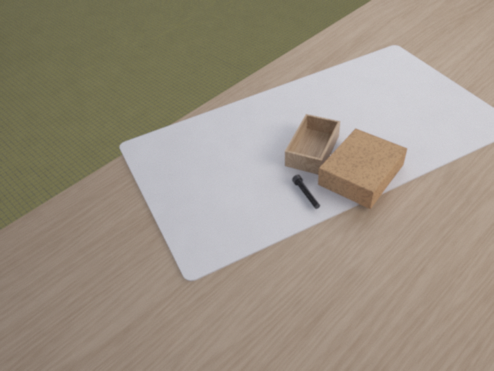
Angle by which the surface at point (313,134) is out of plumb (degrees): 89
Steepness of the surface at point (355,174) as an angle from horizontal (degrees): 0
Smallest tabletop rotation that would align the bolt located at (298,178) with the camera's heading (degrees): 20
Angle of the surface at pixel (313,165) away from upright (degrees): 0
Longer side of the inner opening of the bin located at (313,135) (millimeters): 77
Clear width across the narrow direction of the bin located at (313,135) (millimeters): 44
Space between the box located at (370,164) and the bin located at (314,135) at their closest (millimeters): 6
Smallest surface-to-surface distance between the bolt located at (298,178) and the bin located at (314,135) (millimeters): 17
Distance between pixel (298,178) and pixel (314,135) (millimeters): 98
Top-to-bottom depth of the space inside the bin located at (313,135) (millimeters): 24
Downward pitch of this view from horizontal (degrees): 46
